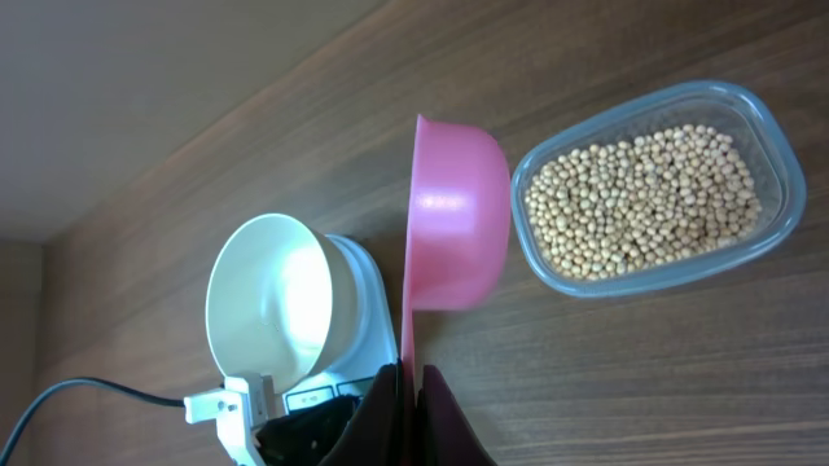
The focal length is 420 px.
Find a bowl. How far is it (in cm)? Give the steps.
Position in the image: (701, 102)
Edge pixels: (624, 104), (687, 281)
Size in pixels = √((687 - 624)² + (281 - 104)²) = 188 px
True size ≈ 12.1 cm
Depth = focal length · true size / size in pixels = 420 · 12.1 / 188 = 27.0 cm
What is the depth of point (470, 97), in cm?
42.6
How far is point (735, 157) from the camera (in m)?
0.274
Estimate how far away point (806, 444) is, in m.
0.262
